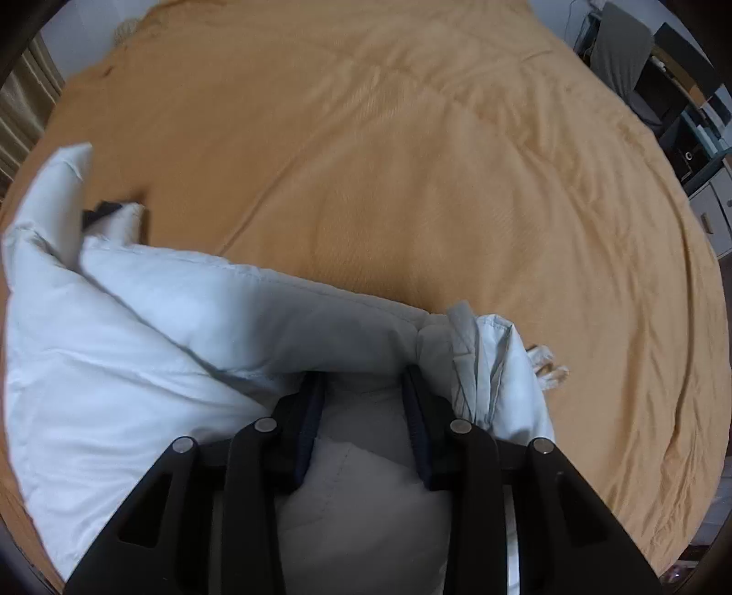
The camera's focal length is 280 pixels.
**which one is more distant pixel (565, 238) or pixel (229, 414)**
Pixel (565, 238) is deeper.

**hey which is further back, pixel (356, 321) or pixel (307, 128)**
I'd go with pixel (307, 128).

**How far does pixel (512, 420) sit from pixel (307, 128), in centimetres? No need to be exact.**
My estimate is 29 centimetres.

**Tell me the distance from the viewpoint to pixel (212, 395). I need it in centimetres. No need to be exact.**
It's 10 centimetres away.

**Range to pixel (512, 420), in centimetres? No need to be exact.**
9 centimetres or so.

